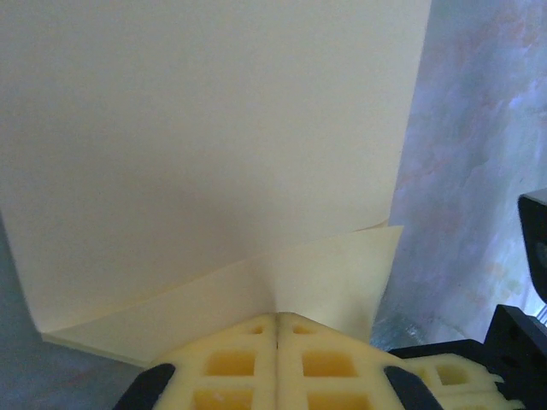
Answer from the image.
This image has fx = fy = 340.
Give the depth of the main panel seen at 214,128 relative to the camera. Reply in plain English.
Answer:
From the viewpoint of this photo, the main panel seen at 214,128 is 6.8 centimeters away.
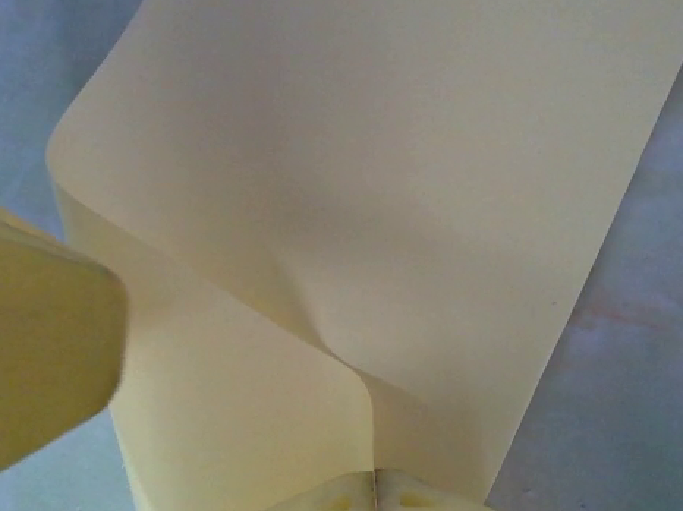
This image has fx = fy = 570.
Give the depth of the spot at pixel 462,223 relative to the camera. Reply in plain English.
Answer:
From the viewpoint of this photo, the spot at pixel 462,223 is 9.4 centimeters away.
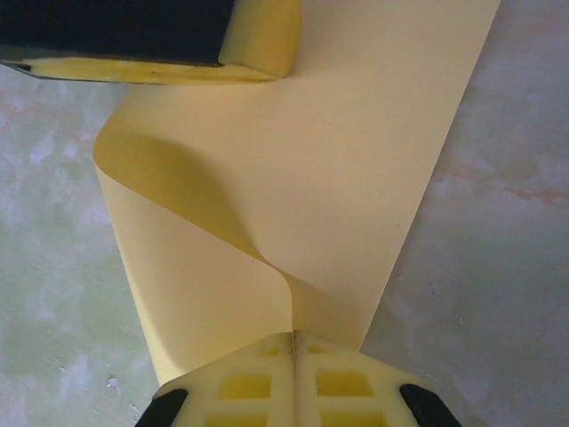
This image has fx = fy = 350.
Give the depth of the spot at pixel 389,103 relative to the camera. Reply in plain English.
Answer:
From the viewpoint of this photo, the spot at pixel 389,103 is 9.1 centimeters away.
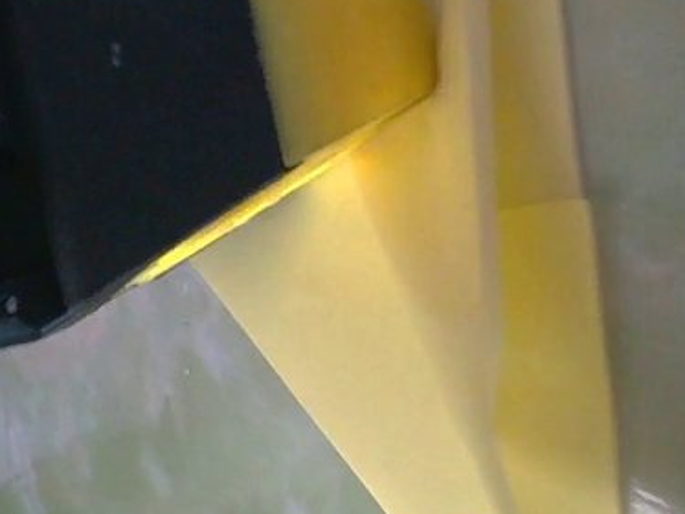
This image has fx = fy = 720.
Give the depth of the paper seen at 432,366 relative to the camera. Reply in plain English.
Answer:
From the viewpoint of this photo, the paper seen at 432,366 is 13.1 centimeters away.
